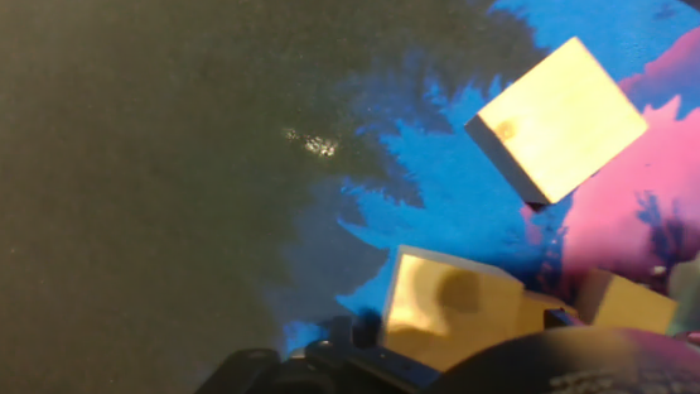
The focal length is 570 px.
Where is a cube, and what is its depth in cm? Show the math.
Position in the image: (558, 125)
Opposite edges: (519, 80), (593, 172)
Span in pixels = √((593 − 519)² + (172 − 80)²) = 118 px
Real span ≈ 4.9 cm
Distance = focal length × real span ÷ span in pixels = 570 × 4.9 ÷ 118 = 23.7 cm
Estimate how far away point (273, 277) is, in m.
0.286
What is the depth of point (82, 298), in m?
0.289
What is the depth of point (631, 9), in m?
0.284
